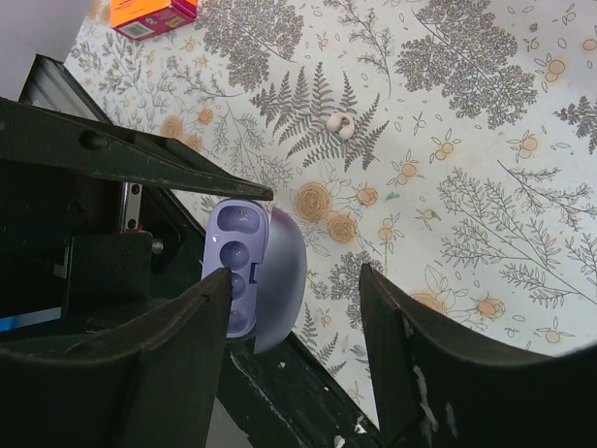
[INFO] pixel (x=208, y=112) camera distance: 17.6 in
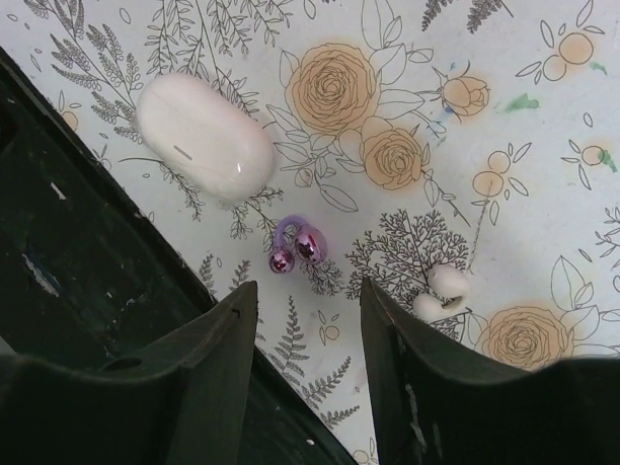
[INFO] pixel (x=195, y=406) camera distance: 2.8 in
